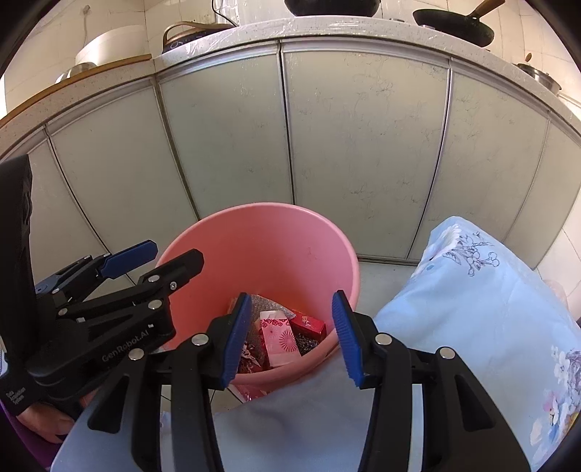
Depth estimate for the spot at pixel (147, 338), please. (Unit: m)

0.079 meters

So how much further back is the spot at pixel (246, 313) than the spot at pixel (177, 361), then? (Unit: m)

0.044 meters

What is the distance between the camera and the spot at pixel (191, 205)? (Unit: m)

0.756 meters

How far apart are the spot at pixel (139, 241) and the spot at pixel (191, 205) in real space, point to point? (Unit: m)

0.267 meters

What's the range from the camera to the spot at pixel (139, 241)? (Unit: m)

0.532 meters

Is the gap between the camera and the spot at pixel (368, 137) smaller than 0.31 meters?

No

